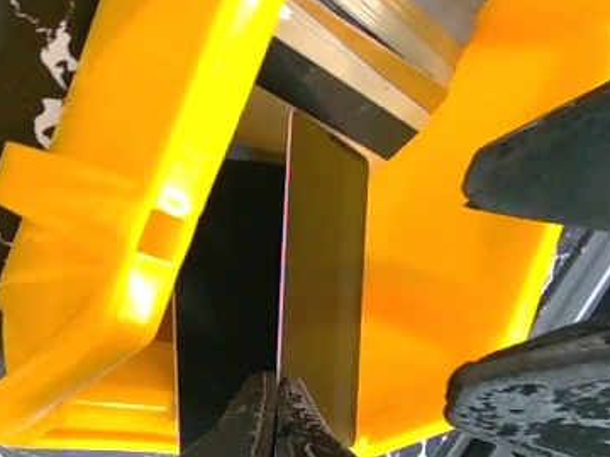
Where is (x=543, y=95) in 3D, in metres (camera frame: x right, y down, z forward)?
(0.064, -0.036, 0.186)

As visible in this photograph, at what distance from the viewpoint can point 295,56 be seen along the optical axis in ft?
0.546

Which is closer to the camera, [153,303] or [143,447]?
[153,303]

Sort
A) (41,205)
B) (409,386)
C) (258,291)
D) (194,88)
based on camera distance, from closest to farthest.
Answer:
(194,88), (41,205), (258,291), (409,386)

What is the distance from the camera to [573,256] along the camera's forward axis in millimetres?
354

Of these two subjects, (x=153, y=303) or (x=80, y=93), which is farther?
(x=80, y=93)

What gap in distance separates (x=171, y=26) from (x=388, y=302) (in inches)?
4.08

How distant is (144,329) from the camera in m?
0.104

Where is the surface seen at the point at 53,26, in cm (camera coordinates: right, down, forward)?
(-6.0, -4.8, 16.0)

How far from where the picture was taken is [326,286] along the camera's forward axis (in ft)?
0.533

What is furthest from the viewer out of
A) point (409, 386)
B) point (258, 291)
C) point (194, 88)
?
point (409, 386)

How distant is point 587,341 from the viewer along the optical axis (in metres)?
0.090

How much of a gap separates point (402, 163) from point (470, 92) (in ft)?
0.091

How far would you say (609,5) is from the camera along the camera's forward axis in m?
0.181

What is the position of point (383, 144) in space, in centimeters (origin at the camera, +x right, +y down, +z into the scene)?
(2.2, -2.4, 19.5)

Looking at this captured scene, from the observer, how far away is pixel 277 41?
0.531ft

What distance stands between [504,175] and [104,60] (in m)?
0.088

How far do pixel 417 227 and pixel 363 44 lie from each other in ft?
0.172

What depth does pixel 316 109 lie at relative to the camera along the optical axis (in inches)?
7.04

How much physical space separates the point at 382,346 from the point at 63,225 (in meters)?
0.098

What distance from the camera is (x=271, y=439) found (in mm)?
104

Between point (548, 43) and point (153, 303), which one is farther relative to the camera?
point (548, 43)

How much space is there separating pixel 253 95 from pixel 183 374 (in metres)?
0.072
